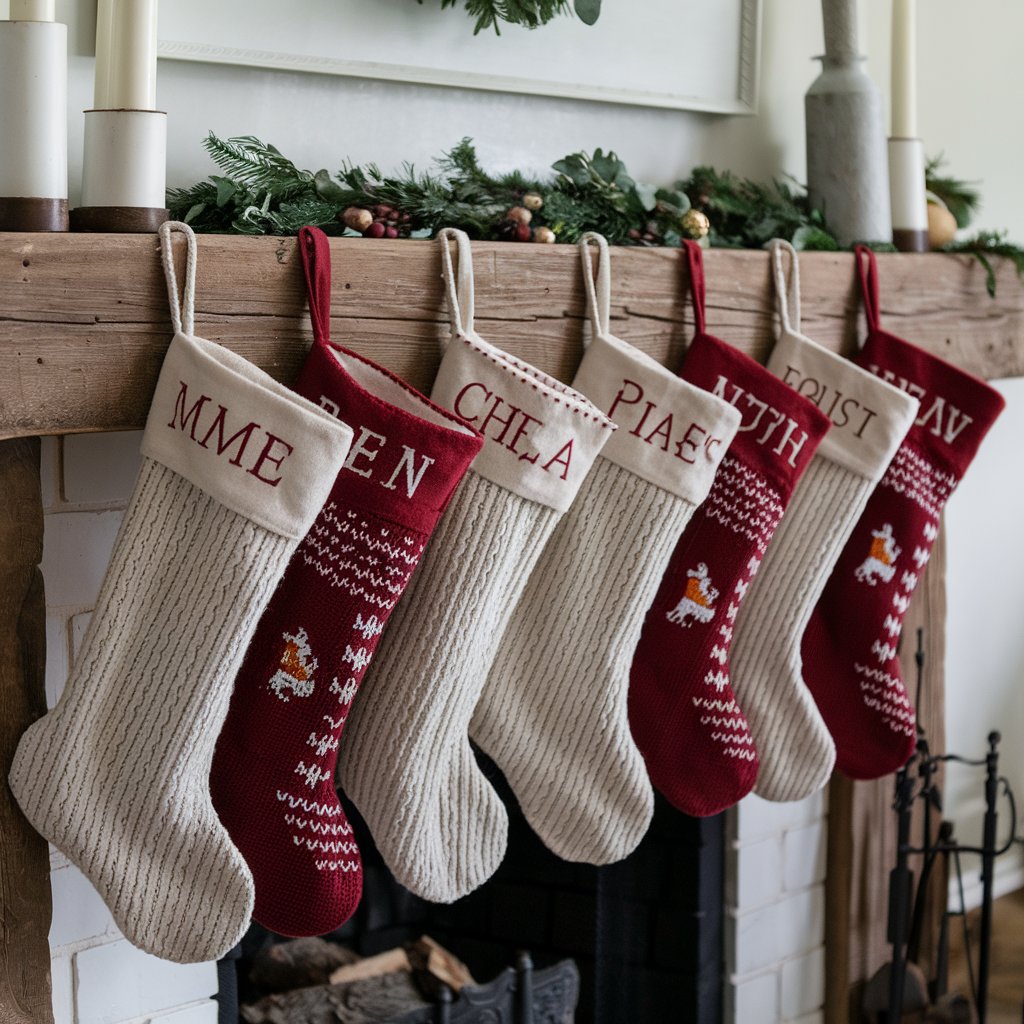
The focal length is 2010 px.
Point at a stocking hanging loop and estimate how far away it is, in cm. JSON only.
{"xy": [317, 280], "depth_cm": 159.8}
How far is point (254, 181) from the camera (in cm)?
166.5
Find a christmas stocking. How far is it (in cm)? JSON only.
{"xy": [179, 644], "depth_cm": 153.5}
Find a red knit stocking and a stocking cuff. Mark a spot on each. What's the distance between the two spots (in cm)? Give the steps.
Red knit stocking: at (328, 628), depth ≈ 158.9 cm
Stocking cuff: at (244, 437), depth ≈ 151.9 cm
Offset across the image ≈ 15.9 cm
Depth offset = 158.9 - 151.9 = 7.0 cm
Distance = √(offset across the image² + depth offset²) = √(15.9² + 7.0²) = 17.4 cm
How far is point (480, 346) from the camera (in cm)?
166.9
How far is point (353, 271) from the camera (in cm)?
163.0
